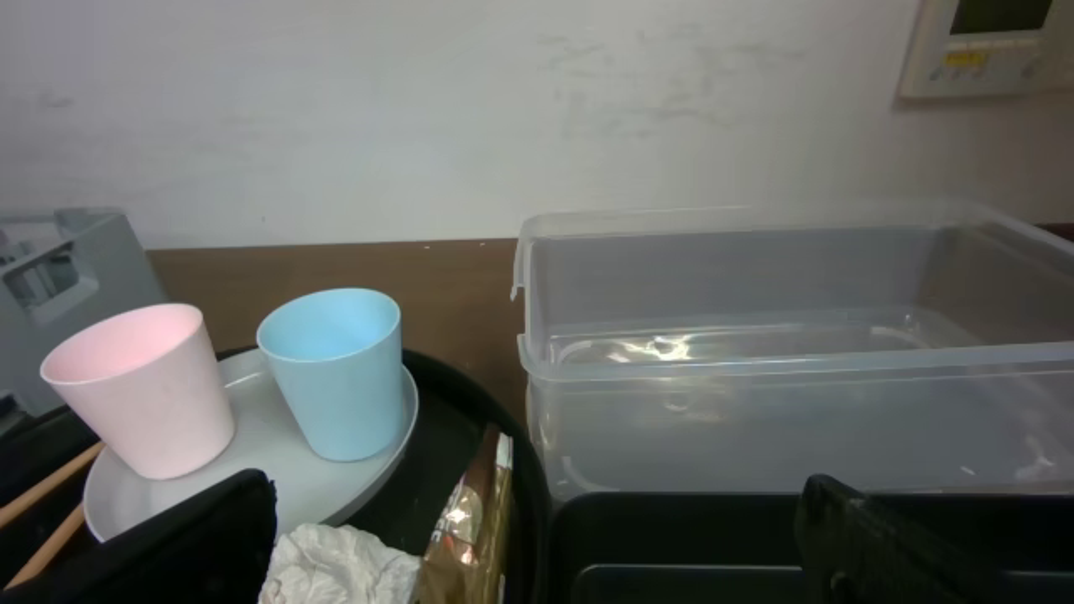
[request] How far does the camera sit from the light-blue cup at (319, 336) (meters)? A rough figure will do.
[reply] About 0.33m
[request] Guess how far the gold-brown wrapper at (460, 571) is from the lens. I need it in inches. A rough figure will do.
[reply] About 10in
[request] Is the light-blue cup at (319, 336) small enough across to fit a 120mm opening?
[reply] Yes
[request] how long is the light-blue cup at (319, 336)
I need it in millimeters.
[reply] About 101mm
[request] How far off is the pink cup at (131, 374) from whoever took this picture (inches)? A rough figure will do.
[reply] About 11in
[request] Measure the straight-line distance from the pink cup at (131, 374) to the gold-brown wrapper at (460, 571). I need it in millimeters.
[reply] About 193mm
